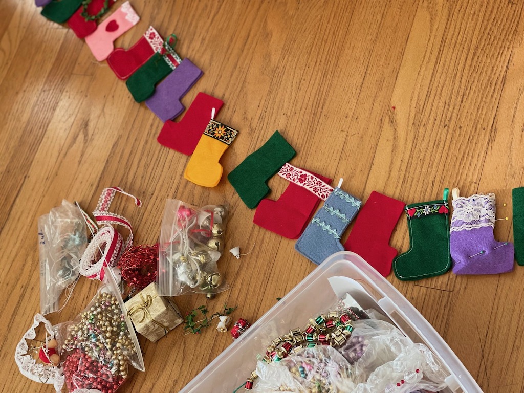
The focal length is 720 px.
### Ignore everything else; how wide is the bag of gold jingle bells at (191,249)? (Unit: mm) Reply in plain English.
The bag of gold jingle bells at (191,249): about 78 mm.

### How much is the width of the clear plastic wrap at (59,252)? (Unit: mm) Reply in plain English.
Somewhere near 55 mm.

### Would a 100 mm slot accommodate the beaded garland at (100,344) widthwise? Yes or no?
Yes.

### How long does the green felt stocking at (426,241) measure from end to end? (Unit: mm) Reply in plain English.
112 mm or so.

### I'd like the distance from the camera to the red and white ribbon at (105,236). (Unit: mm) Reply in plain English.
The camera is 910 mm from the red and white ribbon at (105,236).

